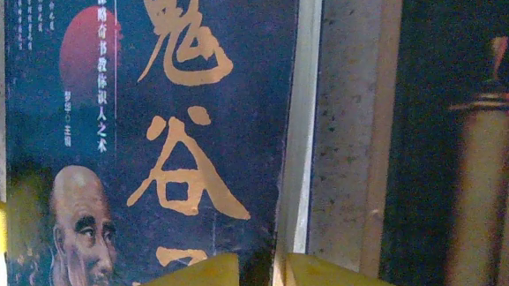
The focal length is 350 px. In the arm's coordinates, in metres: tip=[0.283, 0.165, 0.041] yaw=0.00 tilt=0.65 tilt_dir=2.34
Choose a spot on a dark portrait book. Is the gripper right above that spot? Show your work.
Dark portrait book: at (150, 103)
Where the gripper would land: (261, 270)
Offset right in the image ≈ -0.037 m
Offset up in the image ≈ 0.046 m
Image right, in the arm's axes = (cos(yaw), sin(yaw)) = (cos(0.00), sin(0.00)) = (1.000, 0.000)
Image up, in the arm's axes = (-sin(yaw), cos(yaw)) = (0.000, 1.000)
Move = offset right · image right + offset up · image up = -0.037 · (1.000, 0.000) + 0.046 · (0.000, 1.000) = (-0.037, 0.046) m
New position = tip + move = (0.283, 0.165) + (-0.037, 0.046) = (0.246, 0.211) m
Distance to move = √((-0.037)² + 0.046²) = 0.059 m
Lined up (within 0.02 m)? 0.059 ≥ 0.02, so no
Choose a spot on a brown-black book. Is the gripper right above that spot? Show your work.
Brown-black book: at (449, 148)
Where the gripper would land: (261, 270)
Offset right in the image ≈ 0.044 m
Offset up in the image ≈ 0.032 m
Image right, in the arm's axes = (cos(yaw), sin(yaw)) = (cos(0.00), sin(0.00)) = (1.000, 0.000)
Image up, in the arm's axes = (-sin(yaw), cos(yaw)) = (0.000, 1.000)
Move = offset right · image right + offset up · image up = 0.044 · (1.000, 0.000) + 0.032 · (0.000, 1.000) = (0.044, 0.032) m
New position = tip + move = (0.283, 0.165) + (0.044, 0.032) = (0.327, 0.197) m
Distance to move = √(0.044² + 0.032²) = 0.054 m
Lined up (within 0.02 m)? 0.054 ≥ 0.02, so no
